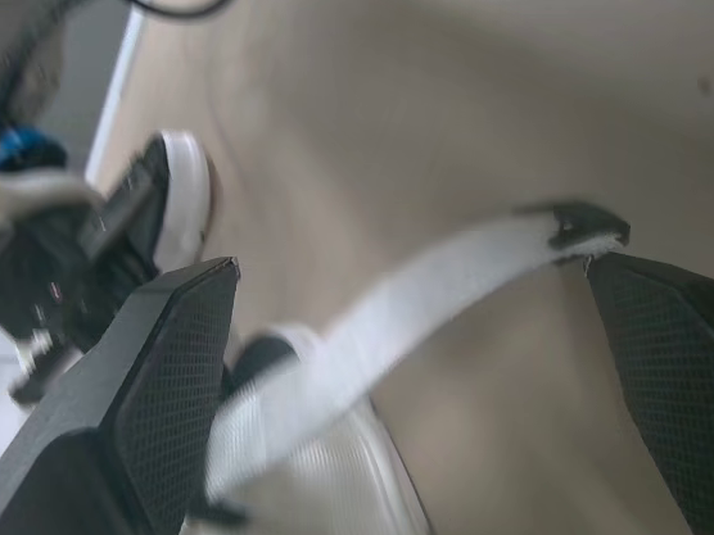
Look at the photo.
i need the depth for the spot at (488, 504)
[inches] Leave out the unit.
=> 5
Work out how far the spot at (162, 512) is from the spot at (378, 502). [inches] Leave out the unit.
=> 3
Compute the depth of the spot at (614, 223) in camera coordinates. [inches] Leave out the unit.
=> 4
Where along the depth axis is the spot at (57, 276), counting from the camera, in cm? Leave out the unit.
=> 19
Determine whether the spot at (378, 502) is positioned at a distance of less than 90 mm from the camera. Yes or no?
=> No.
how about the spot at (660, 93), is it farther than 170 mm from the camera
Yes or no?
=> No.
